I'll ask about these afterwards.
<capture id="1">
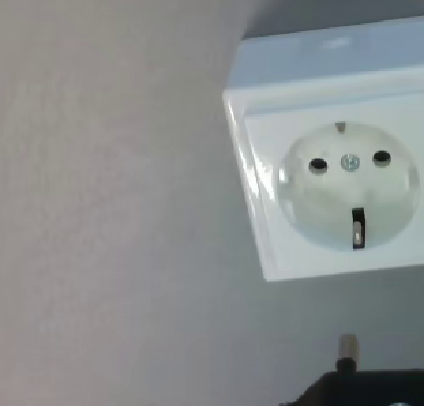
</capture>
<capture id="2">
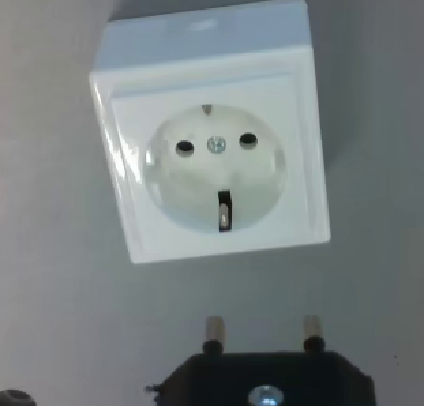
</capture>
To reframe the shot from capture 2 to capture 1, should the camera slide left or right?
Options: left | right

left

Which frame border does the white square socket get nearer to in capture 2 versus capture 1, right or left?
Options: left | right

left

